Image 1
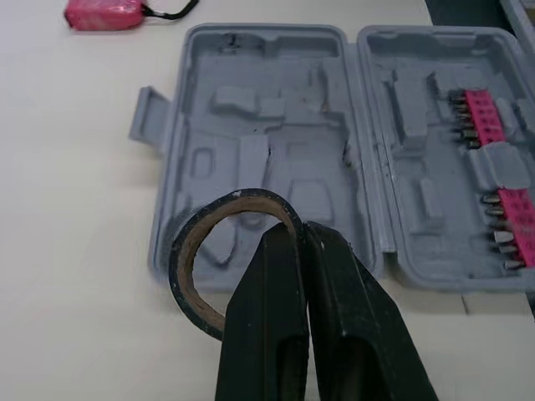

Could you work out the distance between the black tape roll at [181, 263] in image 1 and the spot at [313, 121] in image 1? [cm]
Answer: 16.6
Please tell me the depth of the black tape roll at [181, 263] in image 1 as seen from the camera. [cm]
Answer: 8.2
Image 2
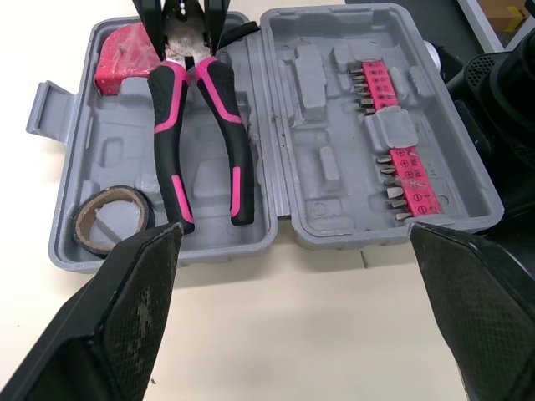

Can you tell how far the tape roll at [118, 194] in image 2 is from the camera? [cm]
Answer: 19.0
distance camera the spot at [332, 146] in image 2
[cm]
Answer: 21.9
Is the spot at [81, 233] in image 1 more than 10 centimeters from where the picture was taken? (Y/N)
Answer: Y.
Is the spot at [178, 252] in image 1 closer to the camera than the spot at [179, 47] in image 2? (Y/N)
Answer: Y.
